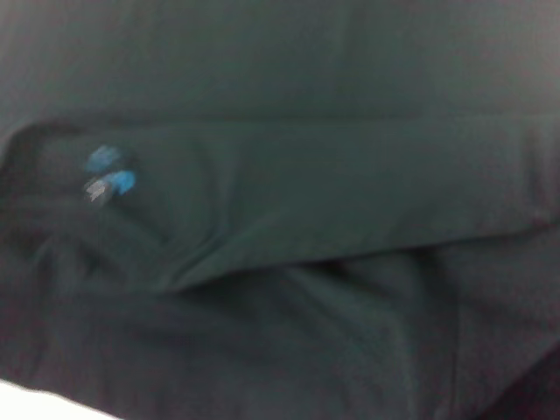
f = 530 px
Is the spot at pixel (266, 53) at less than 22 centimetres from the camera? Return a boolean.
false
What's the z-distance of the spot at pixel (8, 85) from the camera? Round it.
~43 centimetres
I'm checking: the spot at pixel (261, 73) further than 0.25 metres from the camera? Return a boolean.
true
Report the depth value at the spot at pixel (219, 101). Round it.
~32 centimetres
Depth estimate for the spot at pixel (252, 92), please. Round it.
~31 centimetres
